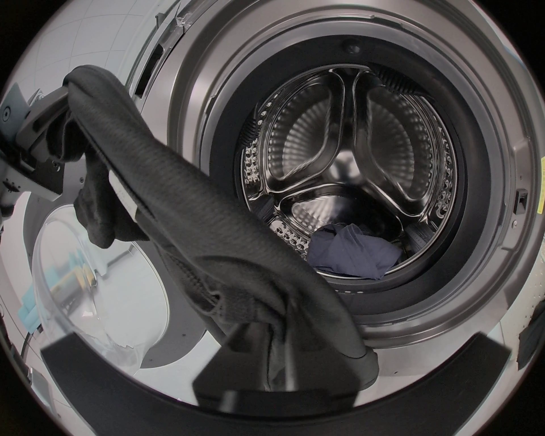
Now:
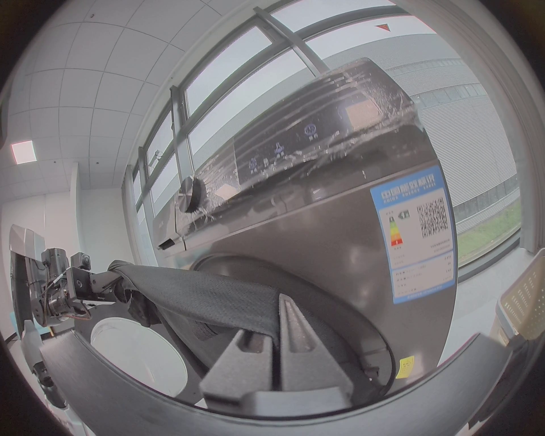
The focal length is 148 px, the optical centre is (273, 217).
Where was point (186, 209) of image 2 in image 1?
out of view
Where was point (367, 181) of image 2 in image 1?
out of view
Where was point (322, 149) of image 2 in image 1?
out of view
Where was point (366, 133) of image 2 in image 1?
out of view
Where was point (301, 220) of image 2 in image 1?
out of view
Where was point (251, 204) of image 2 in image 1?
out of view
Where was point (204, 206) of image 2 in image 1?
out of view
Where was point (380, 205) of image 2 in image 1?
out of view
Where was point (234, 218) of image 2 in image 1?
out of view
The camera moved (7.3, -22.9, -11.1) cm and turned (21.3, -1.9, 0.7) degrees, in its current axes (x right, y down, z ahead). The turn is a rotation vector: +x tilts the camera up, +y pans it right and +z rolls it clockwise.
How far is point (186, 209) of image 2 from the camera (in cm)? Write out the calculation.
Same point in image 1: out of view, so can't triangulate
Depth ≈ 20.7 cm
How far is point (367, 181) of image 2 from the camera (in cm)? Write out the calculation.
Same point in image 1: out of view, so can't triangulate
Depth ≈ 10.6 cm
